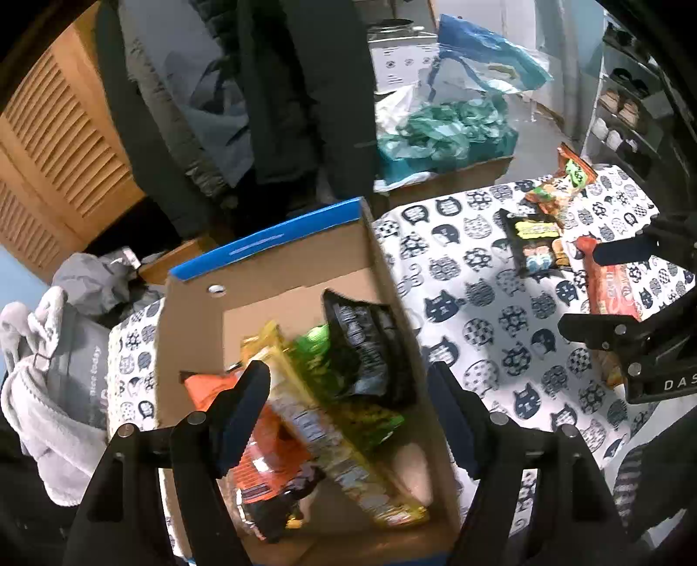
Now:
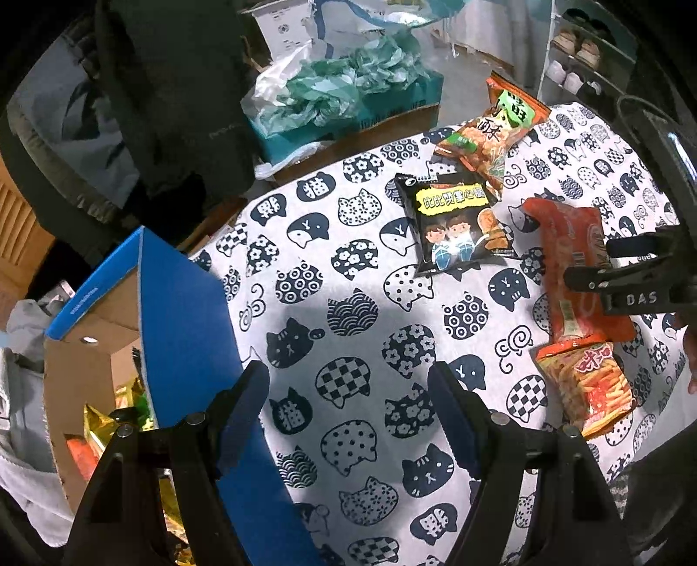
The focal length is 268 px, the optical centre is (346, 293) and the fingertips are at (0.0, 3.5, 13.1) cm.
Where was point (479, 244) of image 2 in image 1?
[553, 261]
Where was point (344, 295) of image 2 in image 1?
[474, 281]
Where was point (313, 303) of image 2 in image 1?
[456, 282]
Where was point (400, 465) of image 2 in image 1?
[512, 394]
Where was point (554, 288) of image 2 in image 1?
[594, 295]
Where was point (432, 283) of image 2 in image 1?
[524, 282]
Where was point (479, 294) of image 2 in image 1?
[550, 293]
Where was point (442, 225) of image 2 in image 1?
[532, 246]
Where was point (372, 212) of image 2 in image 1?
[486, 231]
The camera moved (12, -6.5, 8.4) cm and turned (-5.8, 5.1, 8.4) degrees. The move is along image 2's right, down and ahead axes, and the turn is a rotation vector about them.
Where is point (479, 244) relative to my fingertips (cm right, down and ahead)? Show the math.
Same point in image 1: (553, 261)
Lens distortion: too large to triangulate
Estimated depth: about 19.0 cm
Right of the camera: about 10.5 cm
Down from the camera: about -3.8 cm
Offset = (right, down, depth) - fingertips = (10.5, -3.8, 19.0) - (0.0, 3.5, 13.1) = (10.5, -7.3, 5.9) cm
Would the fingertips close on that exact spot? no
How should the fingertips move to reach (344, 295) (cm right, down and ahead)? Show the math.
Same point in image 1: (474, 281)
Lens distortion: too large to triangulate
Estimated depth: about 21.2 cm
Right of the camera = (x - centre x) * depth / focal length = (344 - 346) * 21.2 / 268 = -0.2 cm
Down from the camera = (y - centre y) * depth / focal length = (295 - 293) * 21.2 / 268 = 0.2 cm
Offset = (right, down, depth) - fingertips = (-0.2, 0.2, 21.2) - (0.0, 3.5, 13.1) = (-0.2, -3.3, 8.1) cm
Would the fingertips close on that exact spot? no
